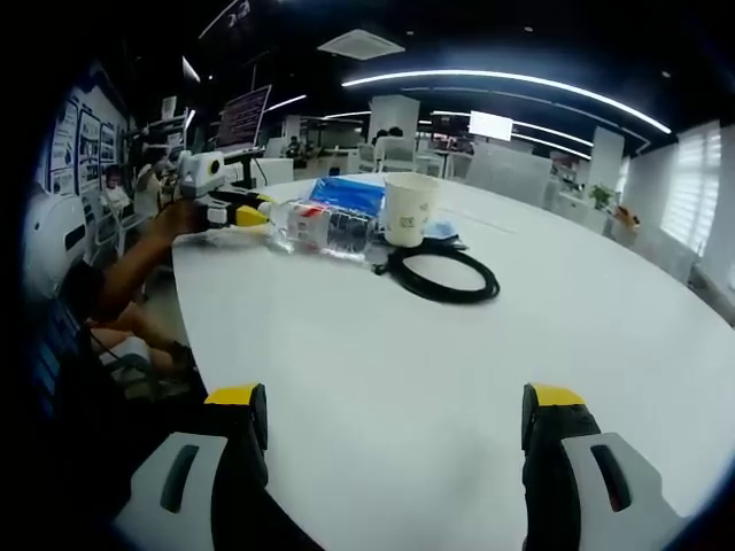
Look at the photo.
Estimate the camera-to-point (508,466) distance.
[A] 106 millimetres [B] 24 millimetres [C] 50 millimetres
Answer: [A] 106 millimetres
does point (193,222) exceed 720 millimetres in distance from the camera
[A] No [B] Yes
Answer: [A] No
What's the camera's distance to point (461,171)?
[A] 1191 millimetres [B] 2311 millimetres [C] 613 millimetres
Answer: [B] 2311 millimetres
